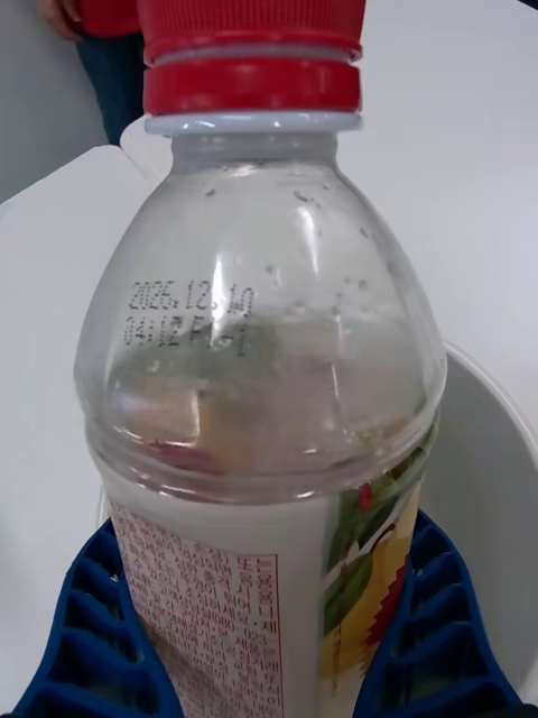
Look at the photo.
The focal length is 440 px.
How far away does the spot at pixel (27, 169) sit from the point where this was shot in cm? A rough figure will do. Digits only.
123
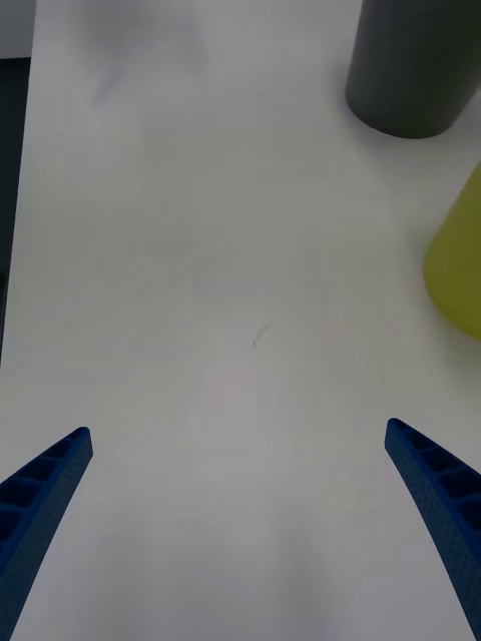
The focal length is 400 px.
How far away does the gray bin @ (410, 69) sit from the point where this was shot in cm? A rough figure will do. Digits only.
44
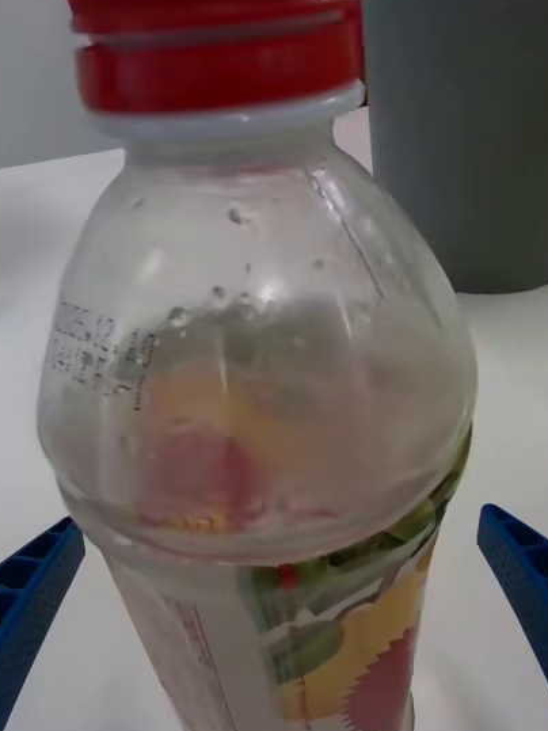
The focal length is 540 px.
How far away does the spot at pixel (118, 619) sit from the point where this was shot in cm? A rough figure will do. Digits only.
21
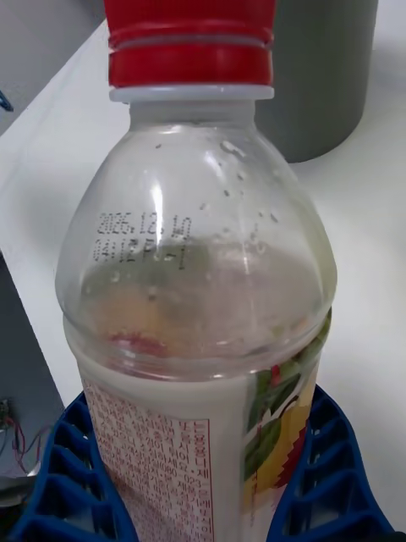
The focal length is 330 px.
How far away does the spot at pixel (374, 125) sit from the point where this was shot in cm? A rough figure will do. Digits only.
39
